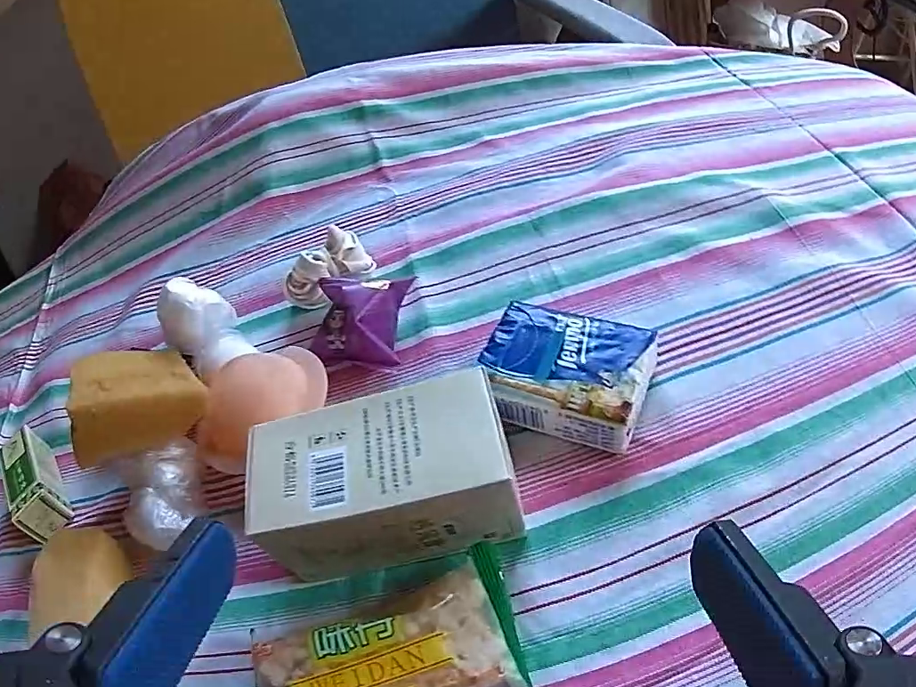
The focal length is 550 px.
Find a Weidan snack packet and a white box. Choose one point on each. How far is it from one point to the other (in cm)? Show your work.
Weidan snack packet: pixel (386, 664), depth ≈ 16.6 cm
White box: pixel (382, 472), depth ≈ 18.7 cm
Offset in the image plane ≈ 6.5 cm
Depth offset = 18.7 - 16.6 = 2.1 cm
Distance = √(offset in the image plane² + depth offset²) = √(6.5² + 2.1²) = 6.8 cm
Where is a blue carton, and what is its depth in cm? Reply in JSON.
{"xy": [569, 375], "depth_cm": 22.8}
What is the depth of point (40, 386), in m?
0.34
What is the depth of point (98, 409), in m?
0.21
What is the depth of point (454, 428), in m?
0.19
